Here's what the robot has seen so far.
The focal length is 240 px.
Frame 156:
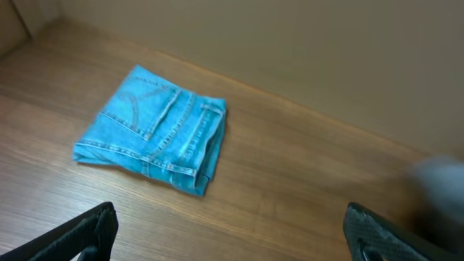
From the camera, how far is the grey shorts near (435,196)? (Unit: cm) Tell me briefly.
Looks like 59.2 centimetres.
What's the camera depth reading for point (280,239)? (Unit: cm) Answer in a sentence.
Point (280,239) sits about 44.5 centimetres away.
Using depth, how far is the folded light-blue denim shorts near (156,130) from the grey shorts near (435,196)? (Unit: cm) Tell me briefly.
Straight line: 69.6 centimetres.
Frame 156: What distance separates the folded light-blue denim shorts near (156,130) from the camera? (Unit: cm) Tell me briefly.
Approximately 45.1 centimetres.
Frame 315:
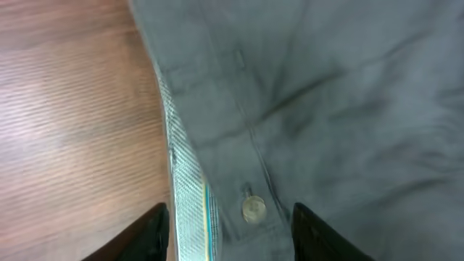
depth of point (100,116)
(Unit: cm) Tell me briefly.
Somewhere near 13.2 centimetres.
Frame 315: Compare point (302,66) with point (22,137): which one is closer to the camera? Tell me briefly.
Should be point (22,137).
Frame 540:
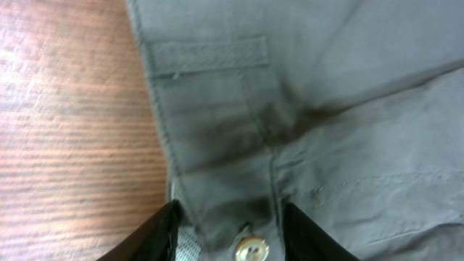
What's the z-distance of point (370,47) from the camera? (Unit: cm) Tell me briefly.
Roughly 11.8 centimetres.
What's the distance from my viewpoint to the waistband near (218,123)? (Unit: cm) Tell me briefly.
About 9.9 centimetres from the camera.
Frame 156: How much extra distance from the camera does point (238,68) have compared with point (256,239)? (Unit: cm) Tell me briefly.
by 16.7 centimetres
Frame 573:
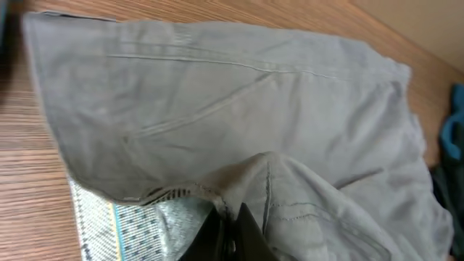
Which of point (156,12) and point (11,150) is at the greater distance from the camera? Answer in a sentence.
Point (156,12) is more distant.
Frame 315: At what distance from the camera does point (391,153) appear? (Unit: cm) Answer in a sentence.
I'd estimate 19.3 centimetres.
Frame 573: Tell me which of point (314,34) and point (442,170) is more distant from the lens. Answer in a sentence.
I'd go with point (442,170).
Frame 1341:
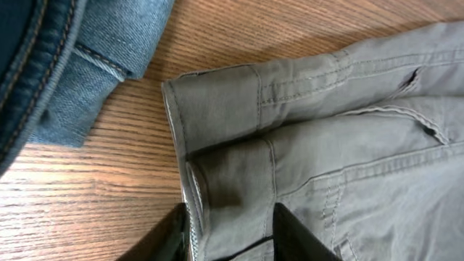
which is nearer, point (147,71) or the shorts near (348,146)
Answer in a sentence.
The closer one is point (147,71).
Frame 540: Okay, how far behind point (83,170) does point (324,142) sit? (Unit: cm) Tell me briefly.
Estimated 3.2 centimetres.
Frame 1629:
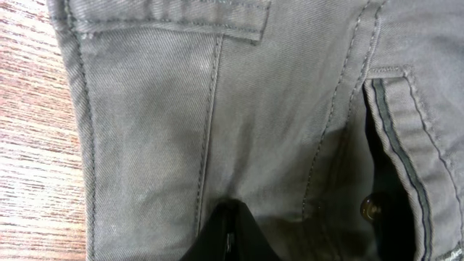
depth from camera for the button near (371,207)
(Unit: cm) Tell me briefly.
11.8 centimetres from the camera.
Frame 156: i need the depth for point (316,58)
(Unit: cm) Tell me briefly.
Somewhere near 51.9 centimetres.
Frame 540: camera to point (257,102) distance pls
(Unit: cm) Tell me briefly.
Roughly 10.3 centimetres.
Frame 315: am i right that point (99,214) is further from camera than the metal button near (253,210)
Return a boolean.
false
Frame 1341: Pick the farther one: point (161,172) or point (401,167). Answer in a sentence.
Point (401,167) is further away.
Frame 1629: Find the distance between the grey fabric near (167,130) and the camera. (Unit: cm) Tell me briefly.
8.6 centimetres or so.
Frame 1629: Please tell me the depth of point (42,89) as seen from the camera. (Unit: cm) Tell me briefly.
Depth: 7.4 centimetres.
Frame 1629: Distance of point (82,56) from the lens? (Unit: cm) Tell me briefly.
Approximately 7.3 centimetres.
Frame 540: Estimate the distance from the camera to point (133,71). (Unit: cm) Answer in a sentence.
I'd estimate 8.7 centimetres.
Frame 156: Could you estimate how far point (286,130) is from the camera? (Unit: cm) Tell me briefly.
58.9 centimetres or so.
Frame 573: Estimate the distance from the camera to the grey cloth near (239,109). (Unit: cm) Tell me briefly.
Looks like 20.3 centimetres.
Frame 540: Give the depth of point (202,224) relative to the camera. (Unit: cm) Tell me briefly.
Maybe 10.5 centimetres.
